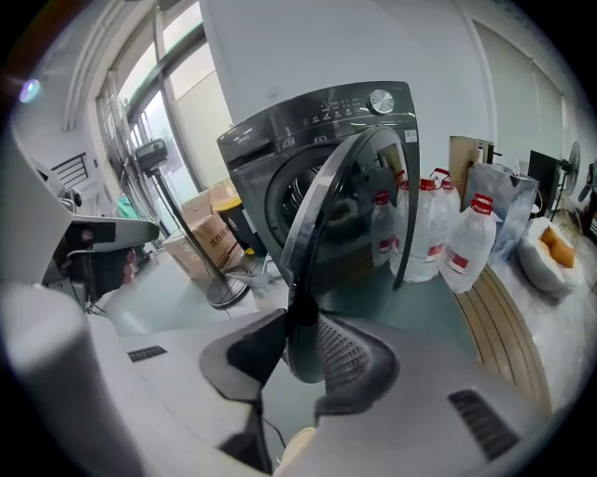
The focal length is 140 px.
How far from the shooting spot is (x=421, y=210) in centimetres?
47.4

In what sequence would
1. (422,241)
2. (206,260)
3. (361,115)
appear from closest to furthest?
(361,115) < (422,241) < (206,260)

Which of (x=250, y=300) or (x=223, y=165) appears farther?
(x=223, y=165)

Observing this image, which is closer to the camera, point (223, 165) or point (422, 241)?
point (422, 241)

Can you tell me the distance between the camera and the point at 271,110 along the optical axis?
30.0cm

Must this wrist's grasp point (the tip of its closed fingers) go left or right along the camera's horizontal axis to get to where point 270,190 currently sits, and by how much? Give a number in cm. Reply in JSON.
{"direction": "left", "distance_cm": 10.0}

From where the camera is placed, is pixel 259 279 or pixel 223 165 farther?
pixel 223 165

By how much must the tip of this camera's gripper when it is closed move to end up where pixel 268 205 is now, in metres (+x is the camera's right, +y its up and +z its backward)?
(-0.115, 0.172, -0.382)

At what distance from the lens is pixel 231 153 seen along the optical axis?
1.281ft

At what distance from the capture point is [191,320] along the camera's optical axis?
89.5cm

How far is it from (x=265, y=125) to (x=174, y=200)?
8.558 feet

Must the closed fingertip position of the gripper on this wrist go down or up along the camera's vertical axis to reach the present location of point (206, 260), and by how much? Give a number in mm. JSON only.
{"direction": "down", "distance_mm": 109}

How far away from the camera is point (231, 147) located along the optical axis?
379mm

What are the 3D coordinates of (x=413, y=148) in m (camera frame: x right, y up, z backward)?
(0.314, 0.255, -0.296)

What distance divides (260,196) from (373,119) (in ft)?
1.34

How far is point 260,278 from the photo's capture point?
94.4cm

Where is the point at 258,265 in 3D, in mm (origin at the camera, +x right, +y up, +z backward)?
(-397, -241, -1244)

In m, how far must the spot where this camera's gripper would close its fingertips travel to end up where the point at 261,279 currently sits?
0.93

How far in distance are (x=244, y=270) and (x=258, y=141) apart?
1.08 meters

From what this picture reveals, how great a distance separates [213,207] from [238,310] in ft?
2.94

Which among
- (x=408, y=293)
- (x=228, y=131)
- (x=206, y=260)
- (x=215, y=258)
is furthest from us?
(x=215, y=258)

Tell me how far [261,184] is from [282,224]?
0.17 meters

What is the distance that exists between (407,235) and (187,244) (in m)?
1.48

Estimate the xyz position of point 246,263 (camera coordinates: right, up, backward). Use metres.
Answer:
(-0.548, -0.242, -1.326)

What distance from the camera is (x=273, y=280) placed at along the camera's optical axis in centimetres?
102.9

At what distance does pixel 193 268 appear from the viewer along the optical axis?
1.22m

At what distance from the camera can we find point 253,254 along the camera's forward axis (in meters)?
1.41
